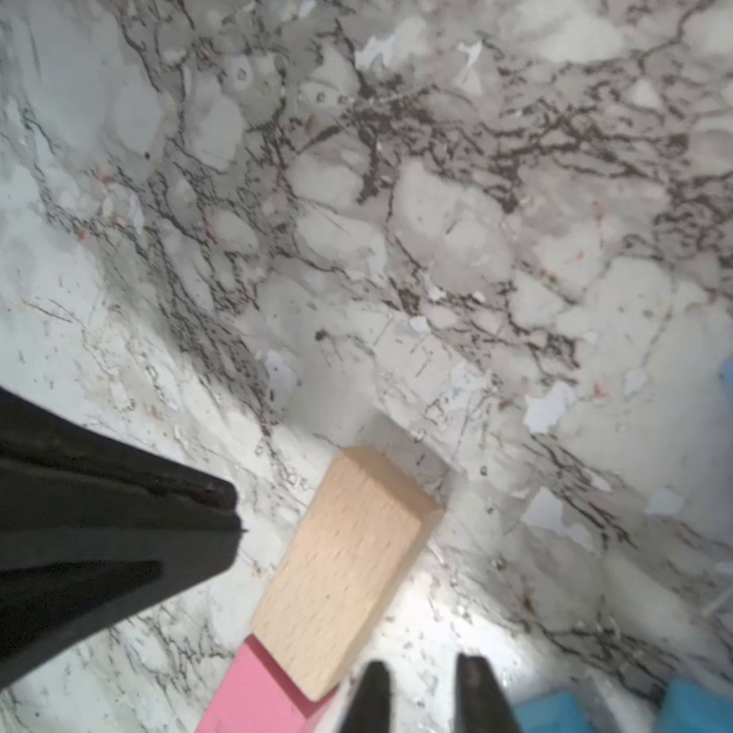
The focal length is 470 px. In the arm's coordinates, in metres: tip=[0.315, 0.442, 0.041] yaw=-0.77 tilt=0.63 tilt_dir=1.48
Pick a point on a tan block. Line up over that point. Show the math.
Tan block: at (348, 571)
Where the gripper would land: (465, 629)
Offset right in the image ≈ -0.026 m
Offset up in the image ≈ 0.015 m
Image right, in the arm's axes = (cos(yaw), sin(yaw)) = (cos(-0.77), sin(-0.77)) = (0.718, -0.696)
Image up, in the arm's axes = (-sin(yaw), cos(yaw)) = (0.696, 0.718)
Move = offset right * image right + offset up * image up = -0.026 * (0.718, -0.696) + 0.015 * (0.696, 0.718) = (-0.008, 0.029) m
Goal = tip + move = (0.315, 0.442) + (-0.008, 0.029) = (0.307, 0.471) m
Length of the move = sqrt((-0.008)^2 + 0.029^2) = 0.030 m
Already lined up (within 0.02 m)? 0.030 >= 0.02, so no
